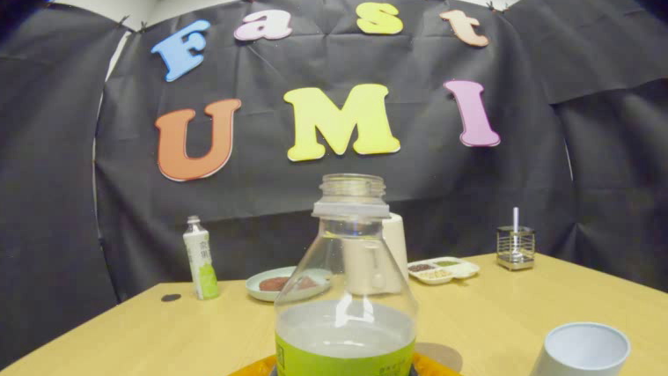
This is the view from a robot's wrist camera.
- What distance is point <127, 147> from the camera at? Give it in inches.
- 32.5 inches
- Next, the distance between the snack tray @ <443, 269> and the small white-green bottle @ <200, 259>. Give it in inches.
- 21.9 inches
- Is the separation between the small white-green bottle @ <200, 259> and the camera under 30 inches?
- yes
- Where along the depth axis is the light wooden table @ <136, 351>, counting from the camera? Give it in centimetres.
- 27.2 centimetres
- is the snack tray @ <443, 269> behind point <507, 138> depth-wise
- no
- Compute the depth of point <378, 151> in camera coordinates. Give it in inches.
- 33.8 inches
